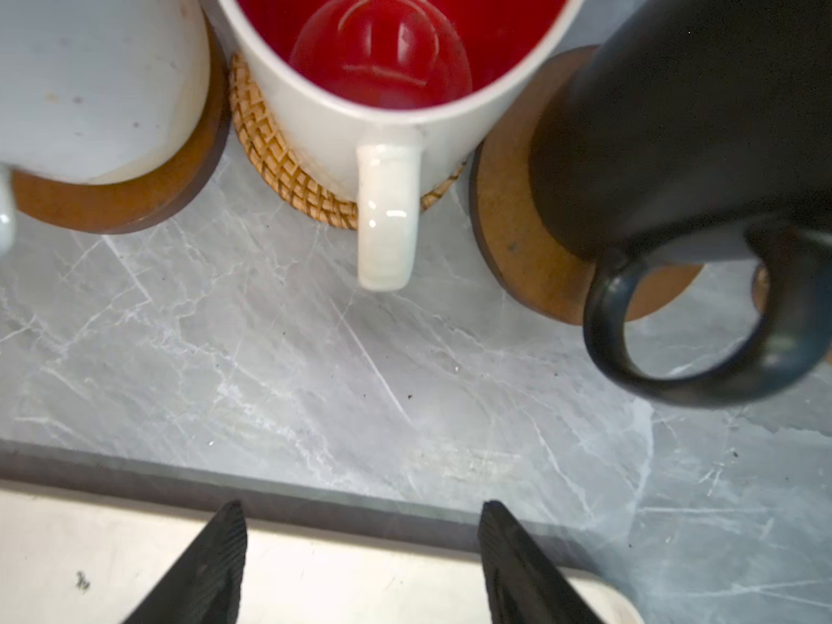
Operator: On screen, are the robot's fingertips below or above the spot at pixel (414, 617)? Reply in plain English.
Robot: In the frame, the robot's fingertips are above the spot at pixel (414, 617).
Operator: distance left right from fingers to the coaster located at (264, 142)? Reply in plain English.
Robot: Roughly 0.046 m to the left for the coaster located at (264, 142).
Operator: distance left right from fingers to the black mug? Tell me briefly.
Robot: Roughly 0.074 m to the right for the black mug.
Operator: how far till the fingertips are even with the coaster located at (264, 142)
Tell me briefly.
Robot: About 0.104 m along the axis.
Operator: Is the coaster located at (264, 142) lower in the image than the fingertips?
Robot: No.
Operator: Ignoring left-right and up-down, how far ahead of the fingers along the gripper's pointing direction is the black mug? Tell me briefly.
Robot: Roughly 0.023 m ahead of the tips.
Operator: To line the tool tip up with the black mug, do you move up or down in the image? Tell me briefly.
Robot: Up, toward the black mug.
